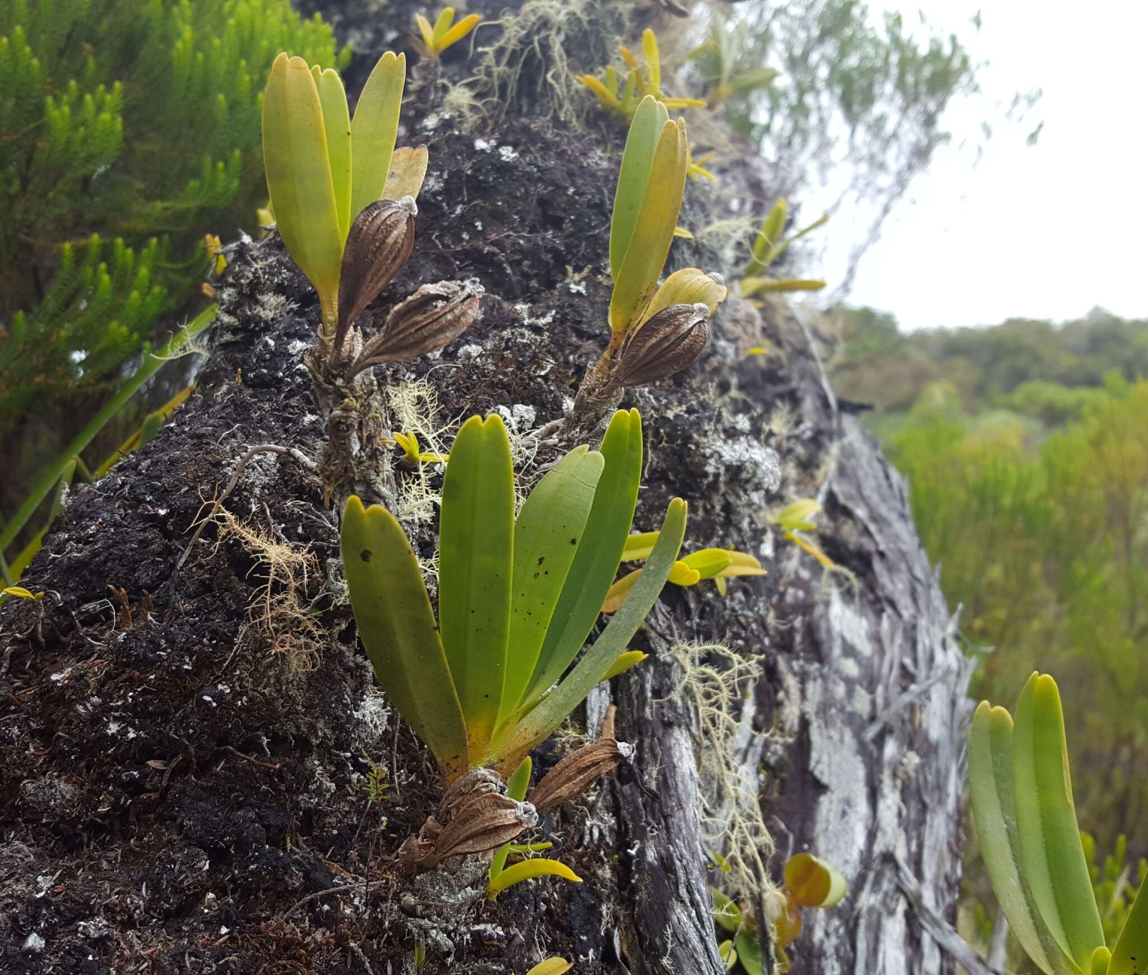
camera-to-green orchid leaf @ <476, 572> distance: 17.5 cm
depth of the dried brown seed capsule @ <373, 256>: 18.3 cm
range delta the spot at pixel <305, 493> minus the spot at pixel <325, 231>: 5.4 cm
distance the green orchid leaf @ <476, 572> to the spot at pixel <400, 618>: 1.7 cm
